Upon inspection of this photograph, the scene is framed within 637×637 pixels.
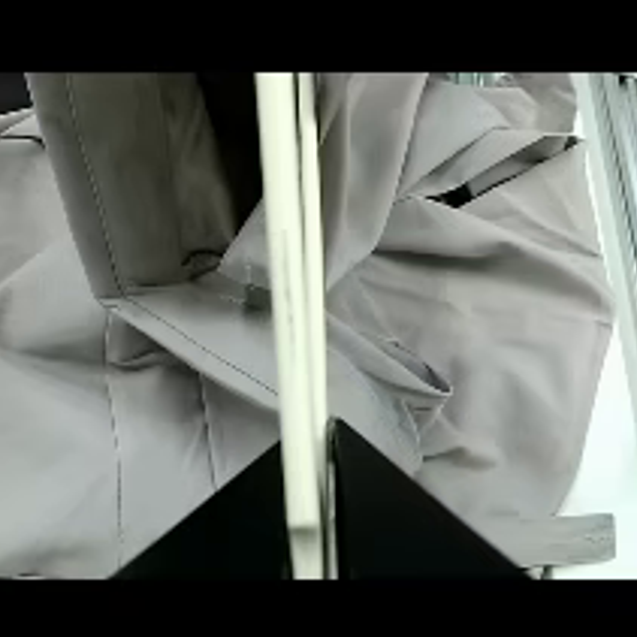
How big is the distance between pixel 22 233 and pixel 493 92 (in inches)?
11.37

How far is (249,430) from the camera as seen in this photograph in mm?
294

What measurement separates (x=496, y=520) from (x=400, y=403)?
0.071 meters

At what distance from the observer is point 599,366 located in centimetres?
38.9

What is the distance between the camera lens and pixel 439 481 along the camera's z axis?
0.343 meters

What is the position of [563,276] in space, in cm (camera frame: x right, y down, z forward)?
(13.5, -2.3, 40.4)

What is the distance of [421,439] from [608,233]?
0.185 meters

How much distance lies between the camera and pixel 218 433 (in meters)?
0.295

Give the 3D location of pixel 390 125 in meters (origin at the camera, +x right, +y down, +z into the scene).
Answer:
(0.038, -0.103, 0.389)

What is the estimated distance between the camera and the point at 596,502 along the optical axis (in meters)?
0.363

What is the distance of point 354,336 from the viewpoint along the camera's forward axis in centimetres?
34.8

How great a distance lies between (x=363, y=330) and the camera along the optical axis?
362 millimetres

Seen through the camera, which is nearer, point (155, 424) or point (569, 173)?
point (155, 424)

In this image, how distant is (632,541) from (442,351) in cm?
13.2

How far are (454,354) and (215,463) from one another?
143mm

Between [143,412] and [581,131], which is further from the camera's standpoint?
[581,131]

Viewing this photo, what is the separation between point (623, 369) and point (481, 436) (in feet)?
0.330

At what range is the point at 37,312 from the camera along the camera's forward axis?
298 millimetres

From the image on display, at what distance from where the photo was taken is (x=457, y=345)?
1.230ft

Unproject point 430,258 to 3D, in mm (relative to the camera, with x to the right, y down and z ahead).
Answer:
(60, -33, 394)

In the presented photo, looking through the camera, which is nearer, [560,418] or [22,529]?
[22,529]
